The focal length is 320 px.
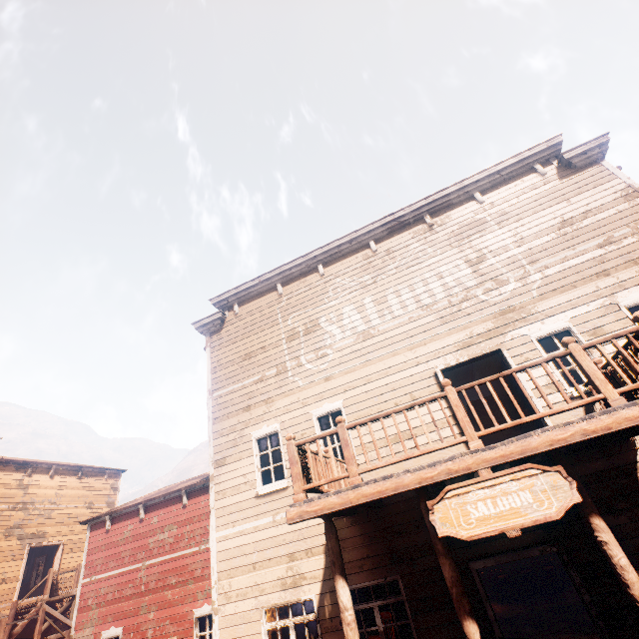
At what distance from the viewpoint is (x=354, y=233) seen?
37.3 feet

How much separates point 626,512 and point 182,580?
515 inches

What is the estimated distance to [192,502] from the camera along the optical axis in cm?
1247

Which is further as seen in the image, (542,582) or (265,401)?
(542,582)

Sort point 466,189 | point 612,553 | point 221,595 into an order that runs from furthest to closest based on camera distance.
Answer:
point 466,189
point 221,595
point 612,553

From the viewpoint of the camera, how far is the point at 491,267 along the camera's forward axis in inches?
362

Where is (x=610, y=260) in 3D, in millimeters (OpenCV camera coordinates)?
(7352, -1501, 8070)

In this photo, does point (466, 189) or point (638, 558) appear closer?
point (638, 558)

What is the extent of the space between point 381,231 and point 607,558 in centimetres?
949

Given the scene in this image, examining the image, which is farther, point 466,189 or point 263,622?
point 466,189

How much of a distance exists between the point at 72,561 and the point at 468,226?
83.8 feet

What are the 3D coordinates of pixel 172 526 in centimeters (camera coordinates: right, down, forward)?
(-569, 800, 1234)

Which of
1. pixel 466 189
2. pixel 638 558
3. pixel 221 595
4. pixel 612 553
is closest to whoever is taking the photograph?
pixel 612 553

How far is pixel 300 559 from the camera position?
761 cm

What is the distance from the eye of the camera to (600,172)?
927cm

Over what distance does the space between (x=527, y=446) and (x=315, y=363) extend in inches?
249

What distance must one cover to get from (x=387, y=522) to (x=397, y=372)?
3.56 m

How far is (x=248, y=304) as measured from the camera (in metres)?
12.2

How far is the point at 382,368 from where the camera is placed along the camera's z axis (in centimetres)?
899

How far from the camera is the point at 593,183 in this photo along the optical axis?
920cm

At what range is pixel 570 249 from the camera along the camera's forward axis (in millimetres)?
8578

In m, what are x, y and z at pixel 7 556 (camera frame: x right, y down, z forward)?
(-14.92, 11.34, 15.27)

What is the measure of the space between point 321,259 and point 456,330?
208 inches
